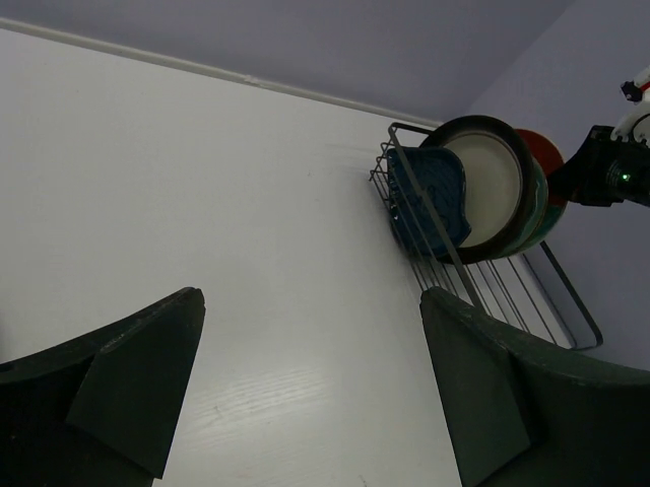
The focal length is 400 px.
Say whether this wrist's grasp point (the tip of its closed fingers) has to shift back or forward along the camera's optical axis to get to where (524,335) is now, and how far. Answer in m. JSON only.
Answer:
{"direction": "back", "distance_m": 0.054}

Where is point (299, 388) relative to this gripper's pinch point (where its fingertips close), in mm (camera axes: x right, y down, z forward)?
(-25, 134, 279)

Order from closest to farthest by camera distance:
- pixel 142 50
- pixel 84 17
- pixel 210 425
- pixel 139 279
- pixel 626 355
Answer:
pixel 210 425
pixel 139 279
pixel 84 17
pixel 142 50
pixel 626 355

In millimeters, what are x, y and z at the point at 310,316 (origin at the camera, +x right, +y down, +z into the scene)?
(-22, 82, 486)

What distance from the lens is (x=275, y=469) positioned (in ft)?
1.224

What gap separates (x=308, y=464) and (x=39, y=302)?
0.293m

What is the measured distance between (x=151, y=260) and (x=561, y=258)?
2.524 ft

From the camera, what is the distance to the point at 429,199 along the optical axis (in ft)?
1.838

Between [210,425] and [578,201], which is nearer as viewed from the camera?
[210,425]

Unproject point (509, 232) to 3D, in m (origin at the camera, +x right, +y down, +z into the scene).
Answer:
(0.244, -0.022, 0.532)

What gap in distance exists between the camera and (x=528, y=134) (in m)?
0.593

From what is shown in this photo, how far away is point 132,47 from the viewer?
2.008ft

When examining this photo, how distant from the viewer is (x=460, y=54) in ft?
2.706

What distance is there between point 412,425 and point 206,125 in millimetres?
493

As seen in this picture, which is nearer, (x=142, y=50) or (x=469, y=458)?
(x=469, y=458)

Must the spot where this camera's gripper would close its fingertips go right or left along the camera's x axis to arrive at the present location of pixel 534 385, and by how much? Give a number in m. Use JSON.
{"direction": "right", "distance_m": 0.043}

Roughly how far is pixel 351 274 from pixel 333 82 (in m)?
0.441

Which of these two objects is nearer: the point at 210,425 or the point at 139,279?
the point at 210,425

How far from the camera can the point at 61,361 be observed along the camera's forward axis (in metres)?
0.079

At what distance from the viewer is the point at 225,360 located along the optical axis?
0.406 m

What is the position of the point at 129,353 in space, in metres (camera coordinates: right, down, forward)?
(-0.048, 0.025, 0.094)

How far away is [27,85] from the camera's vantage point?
1.534 ft

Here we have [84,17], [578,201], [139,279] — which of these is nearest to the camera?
[139,279]

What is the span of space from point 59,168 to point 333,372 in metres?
0.380

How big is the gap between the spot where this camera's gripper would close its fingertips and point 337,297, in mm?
376

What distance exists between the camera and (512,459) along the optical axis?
80mm

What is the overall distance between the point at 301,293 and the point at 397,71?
56.1cm
